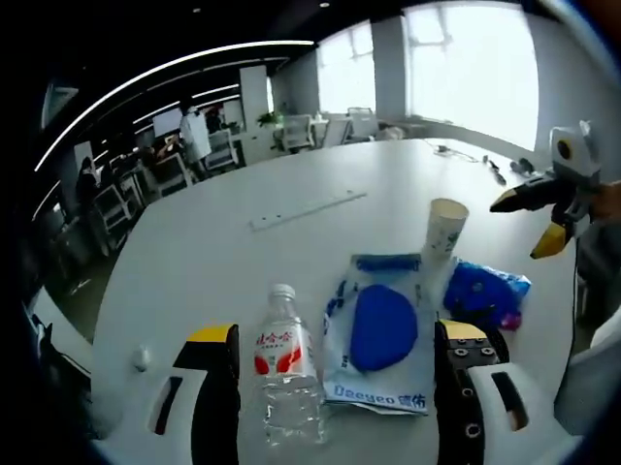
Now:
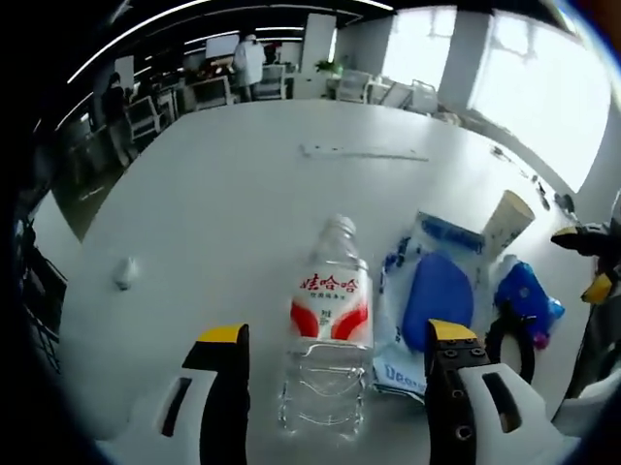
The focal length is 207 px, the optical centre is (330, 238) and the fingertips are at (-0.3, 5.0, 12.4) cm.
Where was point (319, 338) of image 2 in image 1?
[269, 374]
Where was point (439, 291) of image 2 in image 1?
[379, 317]
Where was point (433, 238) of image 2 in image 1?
[368, 273]
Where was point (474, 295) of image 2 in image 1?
[417, 311]
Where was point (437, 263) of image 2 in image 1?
[374, 294]
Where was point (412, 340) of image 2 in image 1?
[361, 363]
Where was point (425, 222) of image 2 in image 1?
[359, 261]
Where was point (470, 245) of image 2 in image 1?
[406, 266]
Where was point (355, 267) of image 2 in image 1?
[292, 323]
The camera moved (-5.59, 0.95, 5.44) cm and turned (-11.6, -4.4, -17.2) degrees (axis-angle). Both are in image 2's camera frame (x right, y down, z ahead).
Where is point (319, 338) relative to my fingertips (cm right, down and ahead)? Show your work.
Match in image 1: (269, 374)
Lens distortion: too large to triangulate
Depth by eye ≈ 9.9 cm
Right of the camera ≈ -0.6 cm
Down from the camera ≈ 5.2 cm
Offset = (right, down, depth) − fingertips = (-0.6, 5.2, 9.9) − (-0.3, 5.0, 12.4) = (-0.3, 0.2, -2.5) cm
Between the fingers? maybe
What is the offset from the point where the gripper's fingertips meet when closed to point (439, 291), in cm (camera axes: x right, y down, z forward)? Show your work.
Match in image 1: (379, 317)
Lens distortion: too large to triangulate
Depth by eye ≈ 17.6 cm
Right of the camera ≈ 10.6 cm
Down from the camera ≈ 5.1 cm
Offset = (right, down, depth) − fingertips = (10.6, 5.1, 17.6) − (-0.3, 5.0, 12.4) = (10.9, 0.1, 5.2) cm
Between the fingers? no
